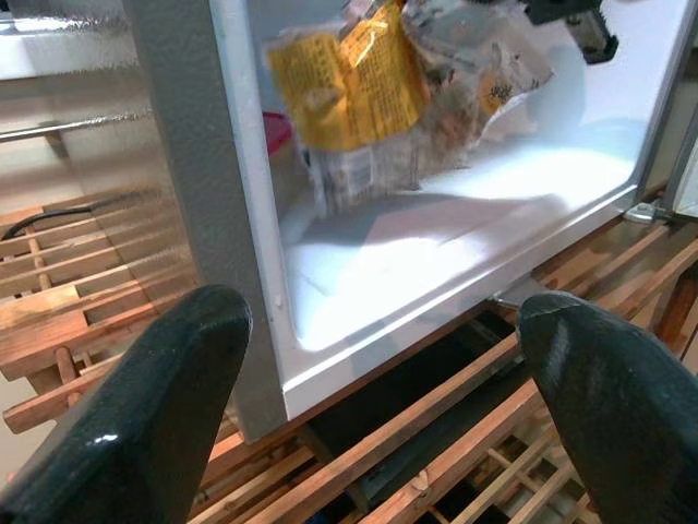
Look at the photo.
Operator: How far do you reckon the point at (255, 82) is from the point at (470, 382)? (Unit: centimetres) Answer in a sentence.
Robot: They're about 18.3 centimeters apart.
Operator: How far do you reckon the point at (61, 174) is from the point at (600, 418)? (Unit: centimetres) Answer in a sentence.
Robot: They're about 55.9 centimeters apart.
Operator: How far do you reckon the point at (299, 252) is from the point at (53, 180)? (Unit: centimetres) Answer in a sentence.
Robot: They're about 35.1 centimeters apart.
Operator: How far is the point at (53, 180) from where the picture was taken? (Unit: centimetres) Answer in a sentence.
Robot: Its depth is about 48.0 centimeters.
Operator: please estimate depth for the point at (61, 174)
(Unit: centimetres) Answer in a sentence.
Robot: It's about 48.0 centimeters away.
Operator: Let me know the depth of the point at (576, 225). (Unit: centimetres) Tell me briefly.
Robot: Maybe 35.0 centimeters.
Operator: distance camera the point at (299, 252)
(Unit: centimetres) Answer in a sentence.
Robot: The depth is 30.3 centimeters.
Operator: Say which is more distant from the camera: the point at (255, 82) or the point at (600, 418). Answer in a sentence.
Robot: The point at (255, 82), it's more distant.
